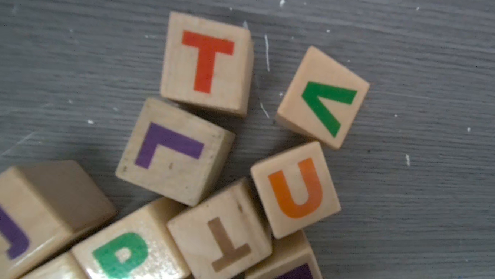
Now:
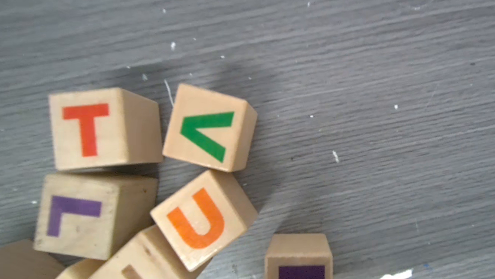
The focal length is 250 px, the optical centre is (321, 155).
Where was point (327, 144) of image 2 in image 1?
[403, 146]
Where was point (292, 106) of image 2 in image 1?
[381, 101]
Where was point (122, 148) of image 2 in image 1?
[237, 93]
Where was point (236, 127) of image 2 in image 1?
[354, 107]
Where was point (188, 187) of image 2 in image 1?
[293, 152]
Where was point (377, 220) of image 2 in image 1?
[429, 228]
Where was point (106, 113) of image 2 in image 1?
[230, 51]
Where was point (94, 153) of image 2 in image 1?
[207, 90]
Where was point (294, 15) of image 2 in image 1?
[403, 15]
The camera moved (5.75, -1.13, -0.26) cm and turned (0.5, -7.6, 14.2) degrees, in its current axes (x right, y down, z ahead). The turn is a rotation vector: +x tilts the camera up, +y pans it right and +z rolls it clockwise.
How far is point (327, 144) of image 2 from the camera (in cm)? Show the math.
Same point in image 1: (403, 146)
Lens distortion: small
With the camera's turn undone = (403, 146) rotated by (-0.5, 7.6, -14.2) degrees = (436, 123)
Disparity in x = 436 - 327 = 109 px
Pixels from centre = 436 - 321 = 115 px
Depth = (focal length * move right - pixels from centre * move ahead) / disparity = (250 * 5.75 - 115 * (-0.26)) / 109 = (1437.5 - (-29.9)) / 109 = 1467.4 / 109 = 13.5 cm
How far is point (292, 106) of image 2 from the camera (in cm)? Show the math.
Same point in image 1: (381, 101)
Lens distortion: small
With the camera's turn undone = (381, 101) rotated by (-0.5, 7.6, -14.2) degrees = (401, 84)
Disparity in x = 401 - 292 = 109 px
Pixels from centre = 401 - 321 = 80 px
Depth = (focal length * move right - pixels from centre * move ahead) / disparity = (250 * 5.75 - 80 * (-0.26)) / 109 = (1437.5 - (-20.8)) / 109 = 1458.3 / 109 = 13.4 cm
